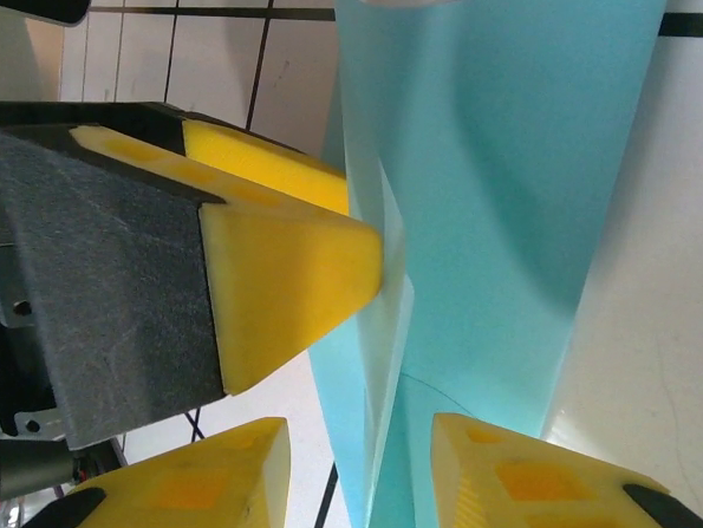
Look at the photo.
Give me the depth of the spot at pixel [508, 39].
A: 6.5 cm B: 10.9 cm
B

I need to know which is nearer the camera, the spot at pixel [316, 507] or the spot at pixel [625, 328].
A: the spot at pixel [625, 328] B: the spot at pixel [316, 507]
A

At what distance from the camera does the spot at pixel [572, 385] appear?
A: 9.9 cm B: 21.0 cm C: 4.7 cm
A

Work out how far the spot at pixel [480, 99] is from the camera's viewpoint.
A: 11.4 cm B: 6.2 cm
A

what is distance of the spot at pixel [485, 284] to the camera
A: 5.6 cm B: 11.4 cm
B

i need the depth for the spot at pixel [524, 306]
A: 10.7 cm B: 5.3 cm
A

